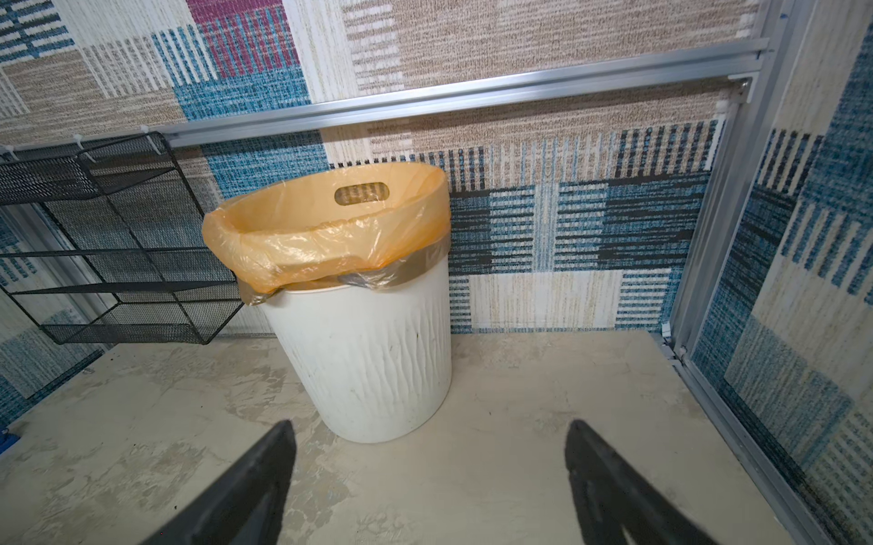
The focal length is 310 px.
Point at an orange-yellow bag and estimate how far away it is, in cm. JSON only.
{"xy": [307, 233], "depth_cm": 25.2}
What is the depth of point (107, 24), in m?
0.427
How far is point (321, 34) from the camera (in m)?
0.404
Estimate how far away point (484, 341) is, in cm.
55.3
